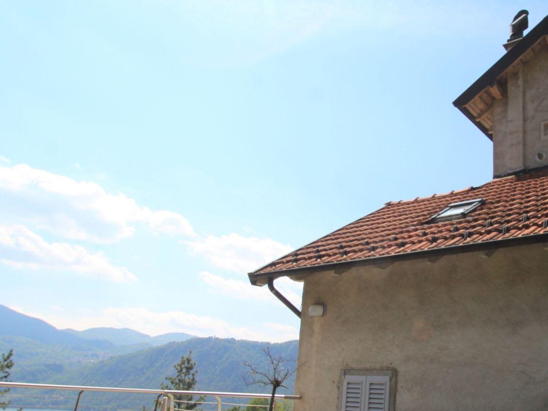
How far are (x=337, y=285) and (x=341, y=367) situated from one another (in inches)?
51.2

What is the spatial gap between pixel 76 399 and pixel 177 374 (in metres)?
47.1

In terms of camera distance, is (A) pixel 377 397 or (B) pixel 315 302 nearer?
(A) pixel 377 397

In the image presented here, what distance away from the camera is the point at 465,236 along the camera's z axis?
6.44 meters

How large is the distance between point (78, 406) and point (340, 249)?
15.7 feet

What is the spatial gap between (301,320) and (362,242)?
166 centimetres

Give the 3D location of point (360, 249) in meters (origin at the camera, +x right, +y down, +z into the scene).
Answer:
(1.34, 0.68, 7.82)

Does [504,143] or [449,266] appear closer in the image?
[449,266]

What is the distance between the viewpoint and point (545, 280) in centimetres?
582

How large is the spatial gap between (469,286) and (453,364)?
3.37 ft

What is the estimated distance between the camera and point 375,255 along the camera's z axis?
7080 millimetres

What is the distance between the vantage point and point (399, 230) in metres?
8.15

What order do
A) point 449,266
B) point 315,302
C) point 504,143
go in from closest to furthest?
point 449,266, point 315,302, point 504,143

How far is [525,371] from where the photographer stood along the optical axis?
5.63 metres

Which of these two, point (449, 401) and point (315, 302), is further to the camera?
point (315, 302)

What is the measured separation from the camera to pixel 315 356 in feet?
26.3

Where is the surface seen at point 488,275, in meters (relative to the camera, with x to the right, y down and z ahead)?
(2.77, 0.89, 6.37)

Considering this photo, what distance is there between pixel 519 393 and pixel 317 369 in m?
3.18

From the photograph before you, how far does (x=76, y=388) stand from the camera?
844 cm

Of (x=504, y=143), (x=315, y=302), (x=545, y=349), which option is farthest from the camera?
(x=504, y=143)

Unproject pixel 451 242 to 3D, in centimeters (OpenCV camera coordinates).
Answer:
(226, 47, 638)

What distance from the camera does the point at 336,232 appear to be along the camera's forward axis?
956 cm

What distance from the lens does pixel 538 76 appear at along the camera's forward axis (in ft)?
33.4
